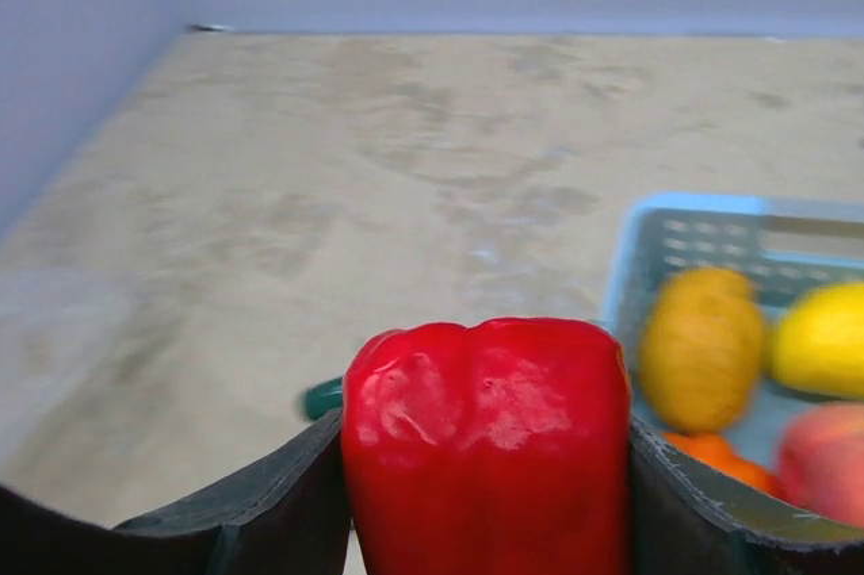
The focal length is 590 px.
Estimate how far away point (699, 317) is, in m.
0.296
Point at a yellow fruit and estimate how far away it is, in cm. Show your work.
Location: (700, 345)
Edge pixels: (693, 431), (708, 268)
Size in the image = √((708 − 693)² + (431 − 268)²) = 164 px
Actual size ≈ 8.4 cm
Depth = focal length × actual size / size in the image = 590 × 8.4 / 164 = 30.2 cm
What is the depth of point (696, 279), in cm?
31.1
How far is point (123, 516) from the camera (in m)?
0.392
